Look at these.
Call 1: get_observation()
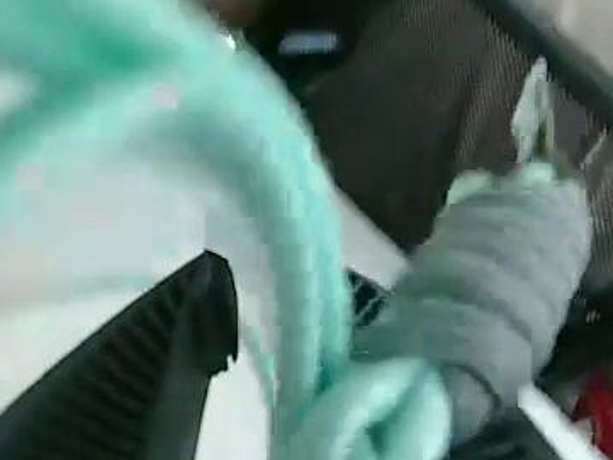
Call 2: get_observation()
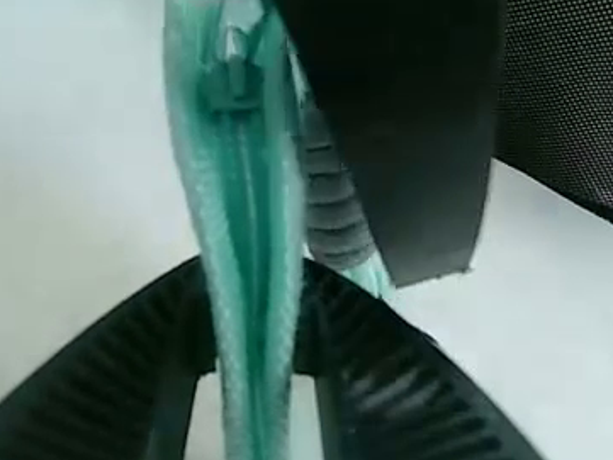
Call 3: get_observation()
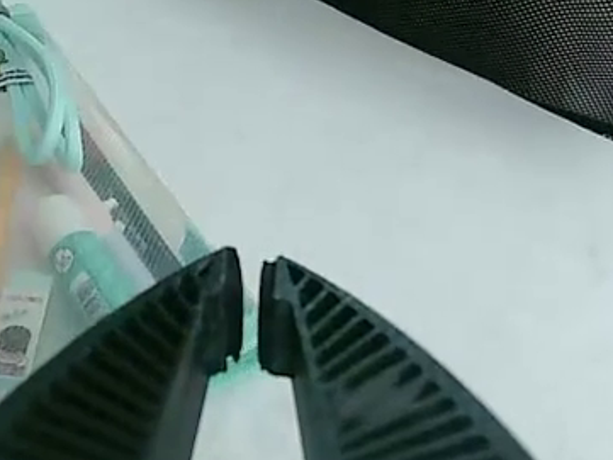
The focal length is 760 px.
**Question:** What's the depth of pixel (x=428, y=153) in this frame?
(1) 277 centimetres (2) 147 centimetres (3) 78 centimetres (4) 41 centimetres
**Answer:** 4

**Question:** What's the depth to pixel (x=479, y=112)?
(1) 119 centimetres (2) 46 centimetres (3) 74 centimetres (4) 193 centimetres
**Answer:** 2

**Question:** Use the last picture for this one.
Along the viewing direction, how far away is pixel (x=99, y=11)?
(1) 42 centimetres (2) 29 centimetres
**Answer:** 1

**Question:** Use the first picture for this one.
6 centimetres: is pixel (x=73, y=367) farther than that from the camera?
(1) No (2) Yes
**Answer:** 2

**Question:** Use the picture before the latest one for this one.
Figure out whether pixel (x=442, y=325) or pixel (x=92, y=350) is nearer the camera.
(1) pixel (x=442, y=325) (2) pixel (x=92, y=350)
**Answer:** 2

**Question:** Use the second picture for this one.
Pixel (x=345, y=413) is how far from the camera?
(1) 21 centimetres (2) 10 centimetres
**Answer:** 2

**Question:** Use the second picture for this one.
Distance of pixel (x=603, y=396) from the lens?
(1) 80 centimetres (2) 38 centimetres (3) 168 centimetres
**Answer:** 2

